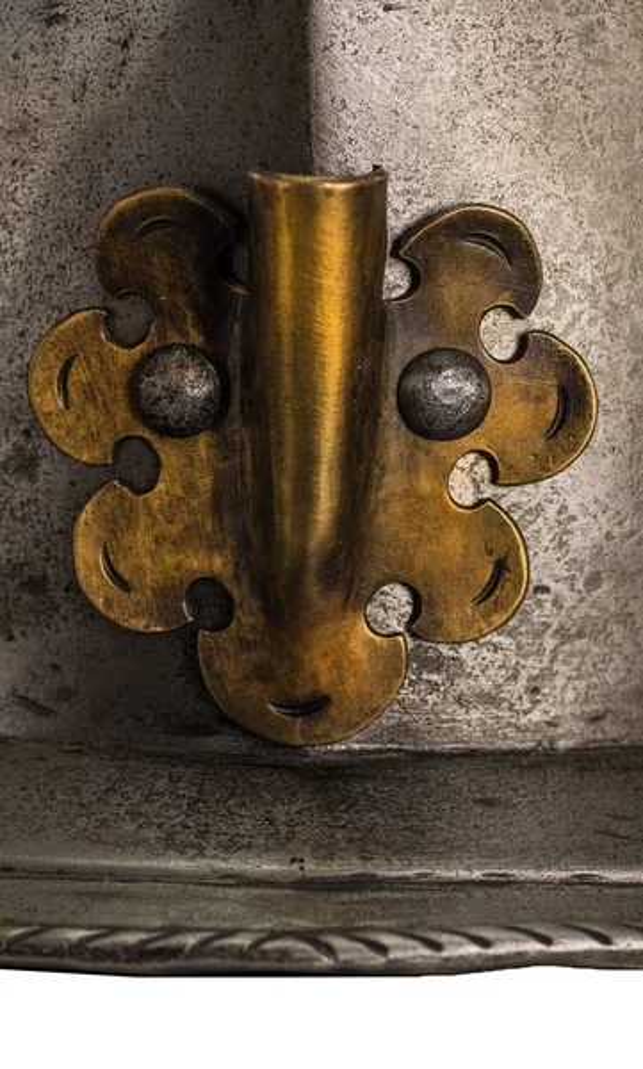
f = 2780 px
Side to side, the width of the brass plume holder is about 0.060 m.
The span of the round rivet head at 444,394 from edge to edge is 0.010 m.
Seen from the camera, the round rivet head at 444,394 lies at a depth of 0.294 m.
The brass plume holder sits 0.284 m from the camera.
